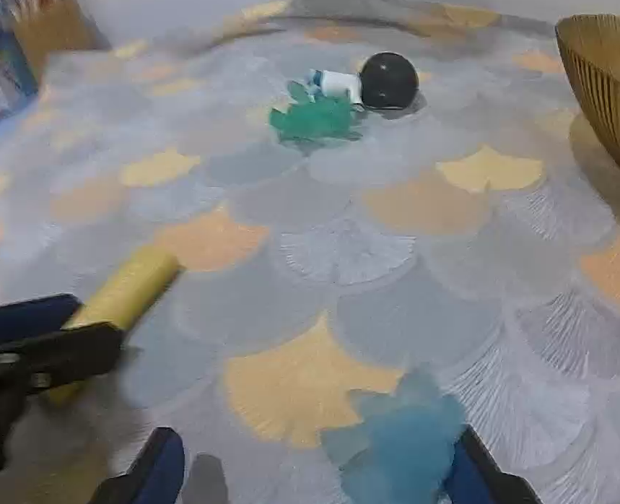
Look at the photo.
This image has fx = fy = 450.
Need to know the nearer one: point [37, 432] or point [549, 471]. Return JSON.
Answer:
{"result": "point [549, 471]"}
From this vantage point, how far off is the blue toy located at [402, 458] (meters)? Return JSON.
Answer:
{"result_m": 0.11}
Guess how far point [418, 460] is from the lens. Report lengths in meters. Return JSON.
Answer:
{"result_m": 0.11}
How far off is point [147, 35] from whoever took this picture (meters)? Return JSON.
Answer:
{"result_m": 0.53}
